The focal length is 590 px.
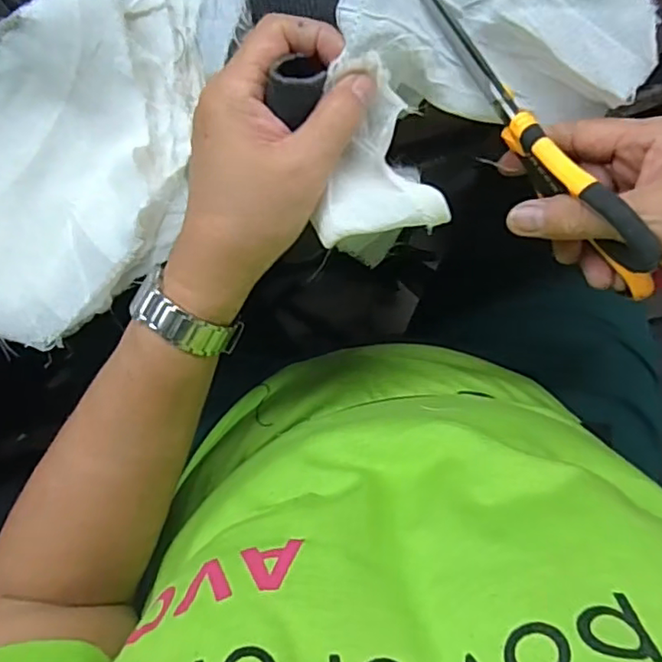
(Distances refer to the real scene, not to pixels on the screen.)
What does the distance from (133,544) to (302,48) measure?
25.6 cm

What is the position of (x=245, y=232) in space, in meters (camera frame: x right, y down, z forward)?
(-0.038, -0.044, 0.250)

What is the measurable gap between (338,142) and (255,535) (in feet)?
0.57

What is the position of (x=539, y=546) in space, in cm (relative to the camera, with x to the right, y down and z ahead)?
(7.3, 7.5, 22.8)

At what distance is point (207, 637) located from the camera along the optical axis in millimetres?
217

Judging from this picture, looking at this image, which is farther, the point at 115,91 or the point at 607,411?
the point at 607,411

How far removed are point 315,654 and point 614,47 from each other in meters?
0.29

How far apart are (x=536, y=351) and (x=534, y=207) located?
0.827 ft

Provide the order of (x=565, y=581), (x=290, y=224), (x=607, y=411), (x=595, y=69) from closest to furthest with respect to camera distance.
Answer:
1. (x=565, y=581)
2. (x=290, y=224)
3. (x=595, y=69)
4. (x=607, y=411)

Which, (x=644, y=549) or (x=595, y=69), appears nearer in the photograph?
(x=644, y=549)

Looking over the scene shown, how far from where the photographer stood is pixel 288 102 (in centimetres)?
24.8

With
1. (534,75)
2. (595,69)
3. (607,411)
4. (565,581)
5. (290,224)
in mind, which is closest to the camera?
(565,581)

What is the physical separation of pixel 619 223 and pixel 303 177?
0.454 feet

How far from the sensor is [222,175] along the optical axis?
0.25 m

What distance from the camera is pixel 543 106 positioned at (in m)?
0.32

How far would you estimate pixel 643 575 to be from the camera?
0.22 metres

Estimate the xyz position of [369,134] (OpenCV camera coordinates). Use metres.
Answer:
(0.017, -0.097, 0.285)

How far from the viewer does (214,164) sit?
9.97 inches

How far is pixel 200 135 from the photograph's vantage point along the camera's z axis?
10.15 inches

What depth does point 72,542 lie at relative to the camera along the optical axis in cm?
28.1

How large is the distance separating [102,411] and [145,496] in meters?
0.05

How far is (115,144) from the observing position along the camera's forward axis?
1.056 feet

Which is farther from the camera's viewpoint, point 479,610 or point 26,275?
point 26,275
